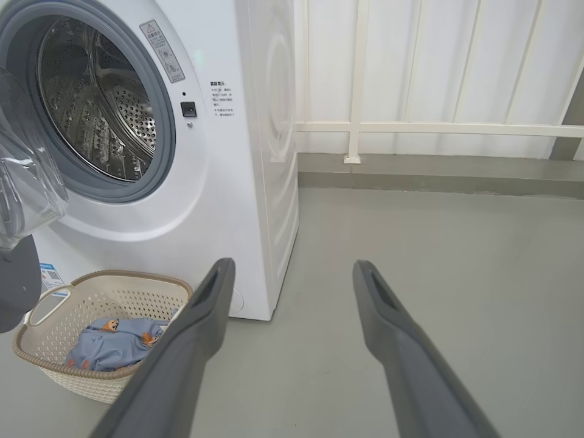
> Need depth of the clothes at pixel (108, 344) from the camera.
The picture puts the clothes at pixel (108, 344) at a depth of 50.6 cm.
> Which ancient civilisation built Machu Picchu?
Machu Picchu was built by the Inca in the 15th century.
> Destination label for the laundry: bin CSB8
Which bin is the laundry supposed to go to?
The laundry should go to bin CSB8.
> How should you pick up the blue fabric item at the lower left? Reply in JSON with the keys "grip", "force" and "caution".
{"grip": "pinch a raised fold between both fingers", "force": "gentle but firm enough not to slip", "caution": "lift straight up so it does not snag on the rim around it"}
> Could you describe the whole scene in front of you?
A white front-loading washing machine stands on a plain grey floor with its round door open. Below it is a beige woven-style basket holding some blue fabric, and a pale railing runs along the back. Two dark gripper fingers reach in from the bottom of the view.
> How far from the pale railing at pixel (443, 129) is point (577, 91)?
The distance separating point (577, 91) and the pale railing at pixel (443, 129) is roughly 46.7 cm.
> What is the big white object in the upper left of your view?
A front-loading washing machine
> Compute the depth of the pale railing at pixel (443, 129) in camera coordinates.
The pale railing at pixel (443, 129) has a depth from the camera of 116.2 cm.
